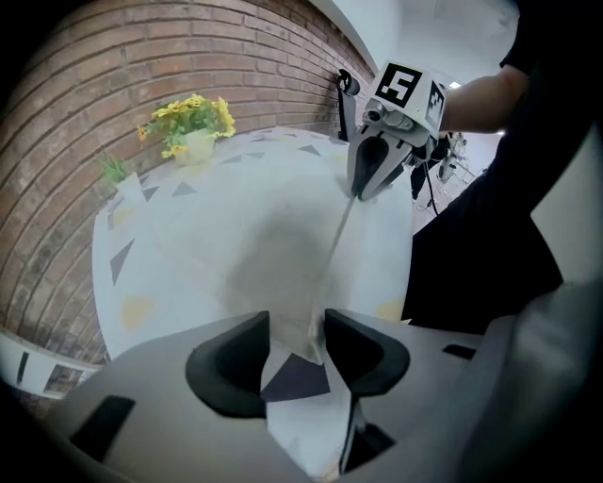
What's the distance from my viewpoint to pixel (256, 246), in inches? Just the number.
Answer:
6.2
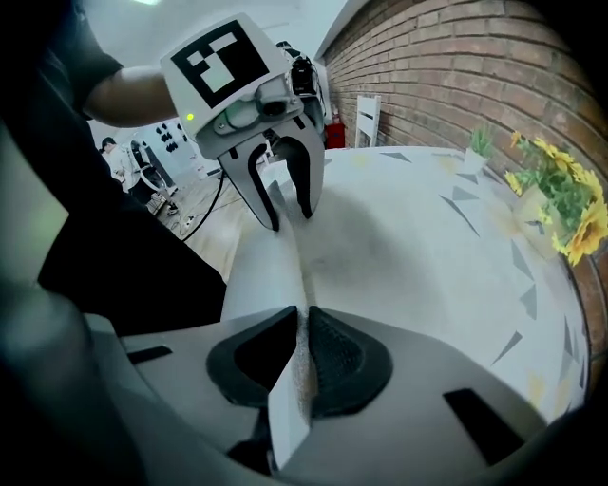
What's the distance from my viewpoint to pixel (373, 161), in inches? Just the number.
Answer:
10.4
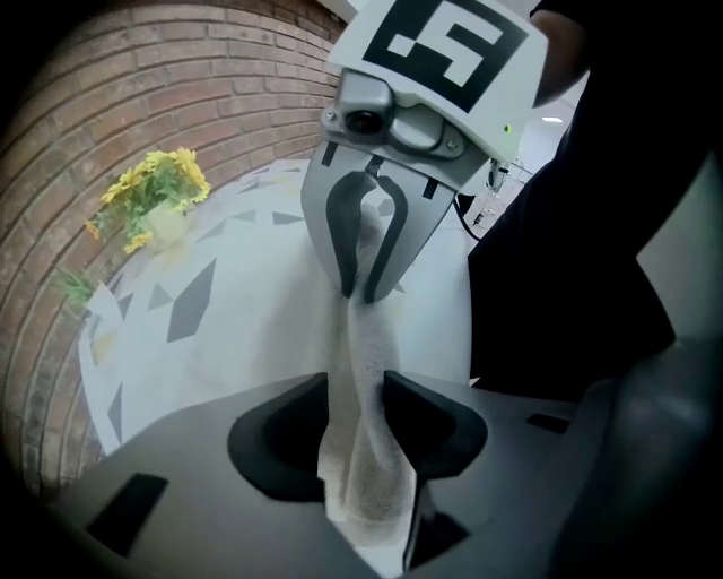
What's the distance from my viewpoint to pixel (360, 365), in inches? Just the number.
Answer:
4.4
